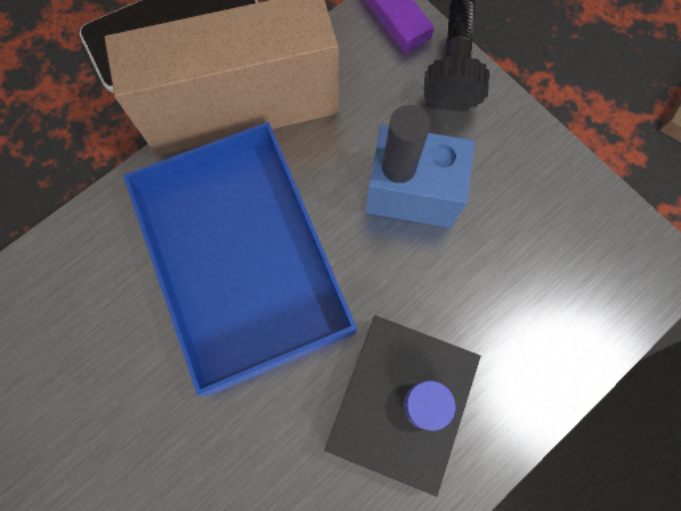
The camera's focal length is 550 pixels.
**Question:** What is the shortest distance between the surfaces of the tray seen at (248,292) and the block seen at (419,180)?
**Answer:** About 4 cm.

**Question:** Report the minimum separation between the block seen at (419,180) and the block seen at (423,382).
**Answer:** About 8 cm.

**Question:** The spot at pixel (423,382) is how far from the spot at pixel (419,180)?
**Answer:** About 13 cm.

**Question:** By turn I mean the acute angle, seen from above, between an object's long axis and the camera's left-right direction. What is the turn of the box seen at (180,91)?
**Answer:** About 15 deg.

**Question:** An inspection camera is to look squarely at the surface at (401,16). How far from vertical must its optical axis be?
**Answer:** About 0 deg.

